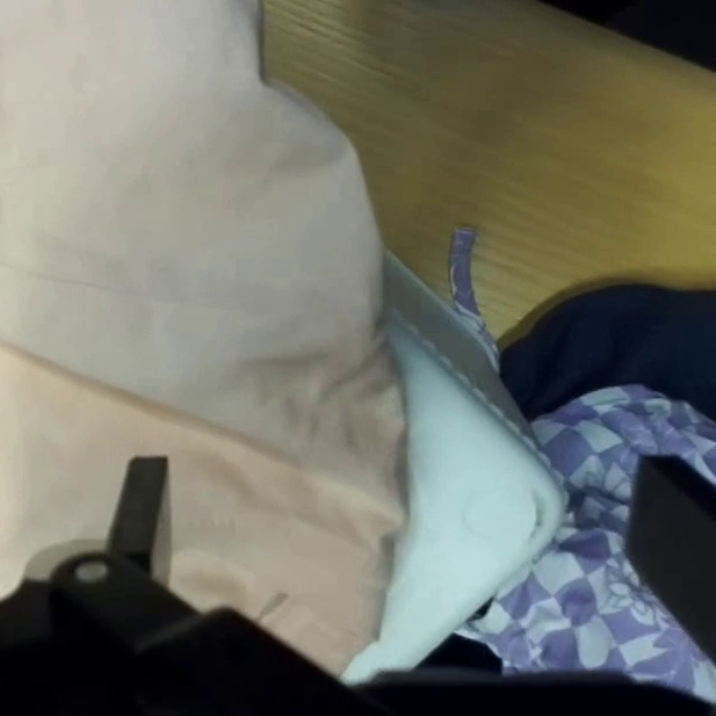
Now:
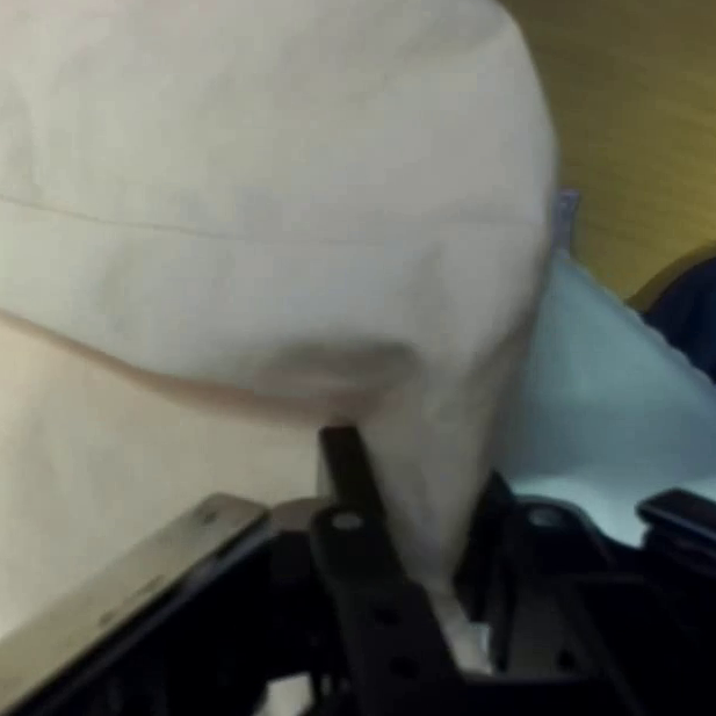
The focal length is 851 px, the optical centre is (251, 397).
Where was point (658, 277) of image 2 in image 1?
[538, 308]
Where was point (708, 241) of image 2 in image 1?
[580, 279]
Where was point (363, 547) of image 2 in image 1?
on the gripper
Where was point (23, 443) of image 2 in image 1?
out of view
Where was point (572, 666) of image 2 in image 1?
on the gripper
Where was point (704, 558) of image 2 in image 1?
on the gripper
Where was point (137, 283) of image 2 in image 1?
[79, 324]
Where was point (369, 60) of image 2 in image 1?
[254, 173]
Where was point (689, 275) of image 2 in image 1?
[560, 308]
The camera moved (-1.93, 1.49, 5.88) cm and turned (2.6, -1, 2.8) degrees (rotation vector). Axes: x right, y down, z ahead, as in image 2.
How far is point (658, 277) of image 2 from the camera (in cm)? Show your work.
Match in image 1: (538, 308)
Lens distortion: small
Corrected for the turn = (538, 308) rotated by (-2.6, 1, -2.8) degrees = (550, 332)
Parallax in x = 550 - 658 = -108 px
Pixels from centre = 550 - 251 = 299 px
Depth = (focal length * move right - pixels from centre * move ahead) / parallax = (851 * (-1.93) - 299 * 5.88) / (-108) = (-1642.43 - 1758.12) / (-108) = -3400.55 / (-108) = 31.5 cm
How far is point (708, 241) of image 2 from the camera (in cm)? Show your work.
Match in image 1: (580, 279)
Lens distortion: small
Corrected for the turn = (580, 279) rotated by (-2.6, 1, -2.8) degrees = (590, 301)
Parallax in x = 590 - 708 = -118 px
Pixels from centre = 590 - 251 = 339 px
Depth = (focal length * move right - pixels from centre * move ahead) / parallax = (851 * (-1.93) - 339 * 5.88) / (-118) = (-1642.43 - 1993.32) / (-118) = -3635.75 / (-118) = 30.8 cm
